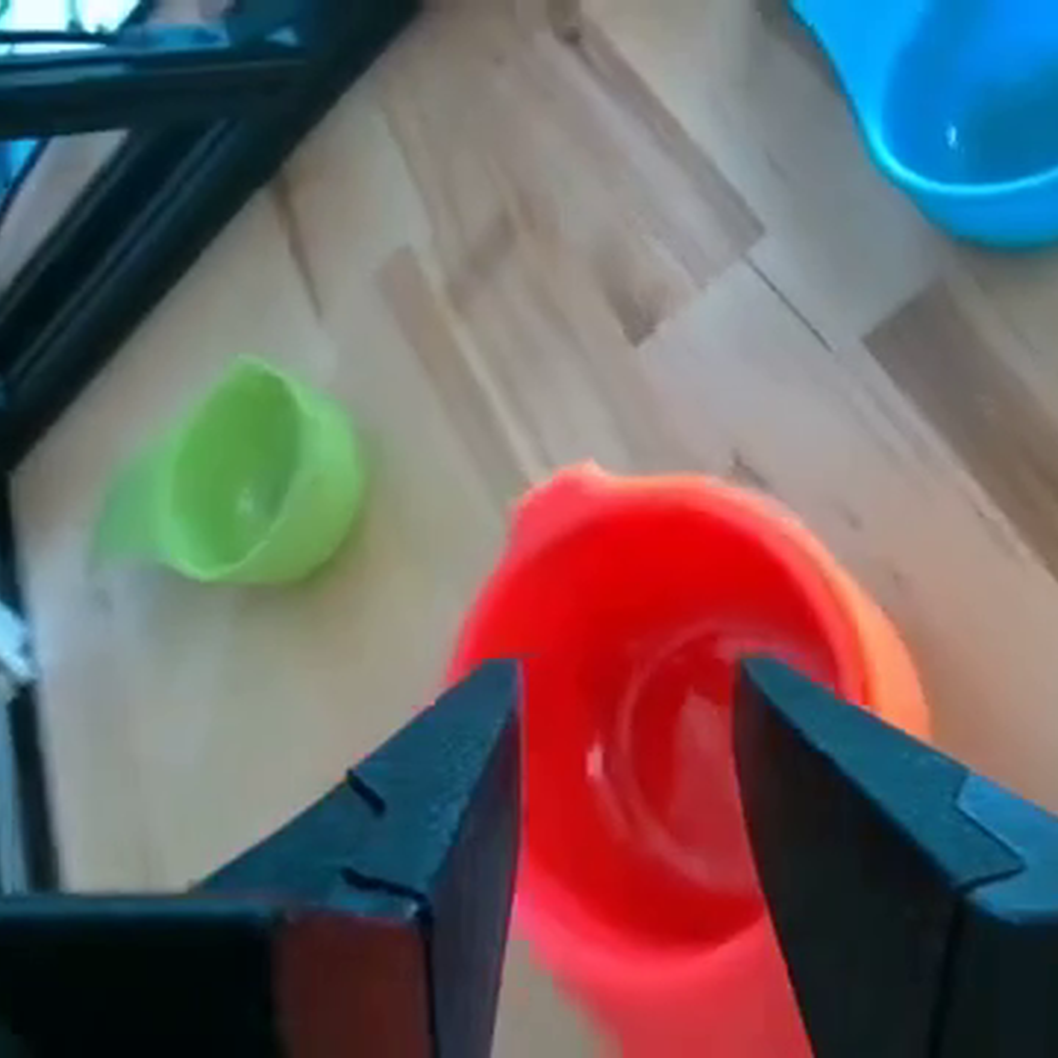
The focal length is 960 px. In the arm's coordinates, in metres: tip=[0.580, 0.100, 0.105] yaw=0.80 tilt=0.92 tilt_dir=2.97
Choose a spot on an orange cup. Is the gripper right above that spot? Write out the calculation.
Orange cup: pixel (880, 662)
Going straight down, the gripper lands at: (914, 774)
Gap right in the picture ≈ 0.009 m (as if seen from straight overhead; perspective puts the point's pixel left of the landing spot)
Gap up in the picture ≈ 0.014 m
Picture right, in the arm's axes = (cos(yaw), sin(yaw)) = (cos(0.80), sin(0.80)) = (0.697, 0.717)
Picture up, in the arm's axes = (-sin(yaw), cos(yaw)) = (-0.717, 0.697)
Move = gap right × picture right + gap up × picture up = 0.009 × (0.697, 0.717) + 0.014 × (-0.717, 0.697) = (-0.004, 0.016) m
New position = tip + move = (0.580, 0.100) + (-0.004, 0.016) = (0.576, 0.116) m
Distance to move = √((-0.004)² + 0.016²) = 0.016 m
Lined up (within 0.02 m)? 0.016 < 0.02, so yes
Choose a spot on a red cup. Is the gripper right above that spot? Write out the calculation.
Red cup: pixel (662, 733)
Going straight down, the gripper lands at: (914, 774)
Gap right in the picture ≈ -0.042 m
Gap up in the picture ≈ 0.008 m
Picture right, in the arm's axes = (cos(yaw), sin(yaw)) = (cos(0.80), sin(0.80)) = (0.697, 0.717)
Picture up, in the arm's axes = (-sin(yaw), cos(yaw)) = (-0.717, 0.697)
Move = gap right × picture right + gap up × picture up = -0.042 × (0.697, 0.717) + 0.008 × (-0.717, 0.697) = (-0.035, -0.025) m
New position = tip + move = (0.580, 0.100) + (-0.035, -0.025) = (0.545, 0.075) m
Distance to move = √((-0.035)² + (-0.025)²) = 0.043 m
Lined up (within 0.02 m)? 0.043 ≥ 0.02, so no
